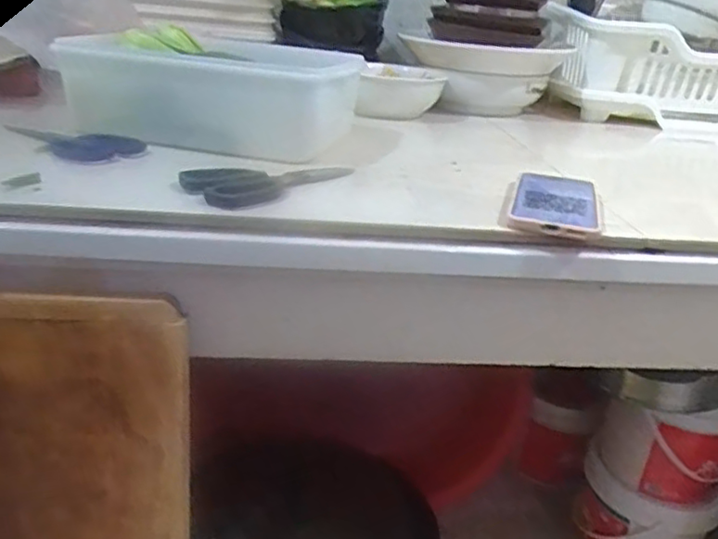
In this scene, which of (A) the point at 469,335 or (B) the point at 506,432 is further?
(B) the point at 506,432

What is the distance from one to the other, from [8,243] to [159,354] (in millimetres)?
149

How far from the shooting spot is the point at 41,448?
568 mm

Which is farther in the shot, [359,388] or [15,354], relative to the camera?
[359,388]

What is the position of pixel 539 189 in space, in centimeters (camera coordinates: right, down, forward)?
(15.8, -7.0, 56.0)

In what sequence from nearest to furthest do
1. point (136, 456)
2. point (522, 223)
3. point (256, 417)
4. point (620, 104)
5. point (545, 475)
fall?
point (522, 223), point (136, 456), point (620, 104), point (545, 475), point (256, 417)

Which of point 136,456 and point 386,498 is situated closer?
point 136,456

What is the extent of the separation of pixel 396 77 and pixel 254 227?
0.503 metres

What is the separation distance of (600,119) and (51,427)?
908mm

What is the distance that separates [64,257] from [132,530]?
27.3 cm

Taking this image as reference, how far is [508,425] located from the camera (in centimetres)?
127.0

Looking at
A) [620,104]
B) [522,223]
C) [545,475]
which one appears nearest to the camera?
[522,223]

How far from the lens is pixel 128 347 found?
0.542 m

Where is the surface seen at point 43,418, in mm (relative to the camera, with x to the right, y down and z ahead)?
(-275, 130, 557)

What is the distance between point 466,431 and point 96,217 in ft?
3.207

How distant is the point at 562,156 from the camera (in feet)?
3.547

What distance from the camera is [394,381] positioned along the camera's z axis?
1297 millimetres

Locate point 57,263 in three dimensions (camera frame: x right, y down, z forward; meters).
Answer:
(-0.253, -0.005, 0.537)

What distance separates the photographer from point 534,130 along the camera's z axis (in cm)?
107.5

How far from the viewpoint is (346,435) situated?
1.373m

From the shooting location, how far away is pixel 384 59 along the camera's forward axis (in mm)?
1085

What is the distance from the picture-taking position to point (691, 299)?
0.586 meters

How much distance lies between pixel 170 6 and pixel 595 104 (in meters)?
0.723
